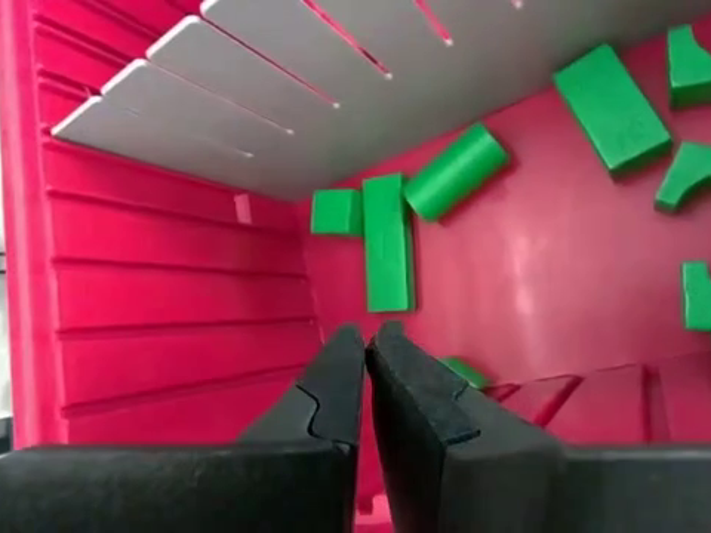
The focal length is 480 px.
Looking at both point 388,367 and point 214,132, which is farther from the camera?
point 214,132

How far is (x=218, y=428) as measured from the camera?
0.245 meters

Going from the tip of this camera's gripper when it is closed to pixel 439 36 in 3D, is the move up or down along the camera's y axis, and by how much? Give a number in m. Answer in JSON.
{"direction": "up", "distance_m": 0.124}

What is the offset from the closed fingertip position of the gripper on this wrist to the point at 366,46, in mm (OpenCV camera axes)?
(1, -117, 107)

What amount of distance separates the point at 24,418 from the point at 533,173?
0.286 meters

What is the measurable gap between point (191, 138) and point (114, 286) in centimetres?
8.8

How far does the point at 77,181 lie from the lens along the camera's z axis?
0.745ft

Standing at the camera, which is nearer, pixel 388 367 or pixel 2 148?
pixel 388 367

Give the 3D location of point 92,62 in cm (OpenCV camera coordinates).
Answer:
(-14.5, -11.3, 25.7)

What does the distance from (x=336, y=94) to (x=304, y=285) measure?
154 mm

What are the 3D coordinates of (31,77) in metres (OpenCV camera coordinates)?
(-0.158, -0.092, 0.224)

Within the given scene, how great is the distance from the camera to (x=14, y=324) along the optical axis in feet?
0.634

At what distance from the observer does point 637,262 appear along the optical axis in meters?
0.261

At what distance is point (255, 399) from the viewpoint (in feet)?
0.905

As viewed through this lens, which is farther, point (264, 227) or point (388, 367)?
point (264, 227)

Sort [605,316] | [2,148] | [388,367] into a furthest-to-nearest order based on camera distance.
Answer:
[605,316] > [2,148] > [388,367]

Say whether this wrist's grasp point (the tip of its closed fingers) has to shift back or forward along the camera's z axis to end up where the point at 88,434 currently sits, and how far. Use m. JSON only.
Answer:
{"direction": "forward", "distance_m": 0.085}

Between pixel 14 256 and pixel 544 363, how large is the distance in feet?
0.907

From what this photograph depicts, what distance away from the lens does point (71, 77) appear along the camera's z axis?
0.789ft

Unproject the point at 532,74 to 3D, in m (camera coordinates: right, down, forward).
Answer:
(0.097, -0.106, 0.271)

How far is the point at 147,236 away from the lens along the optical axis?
253mm

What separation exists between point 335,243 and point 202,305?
0.119 meters

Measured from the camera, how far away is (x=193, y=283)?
27.1 centimetres

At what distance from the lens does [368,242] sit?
325 mm

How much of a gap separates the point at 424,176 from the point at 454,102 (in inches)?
1.78

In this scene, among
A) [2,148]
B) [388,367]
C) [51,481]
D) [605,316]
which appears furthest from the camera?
[605,316]

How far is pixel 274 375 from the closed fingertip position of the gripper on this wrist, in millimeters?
204
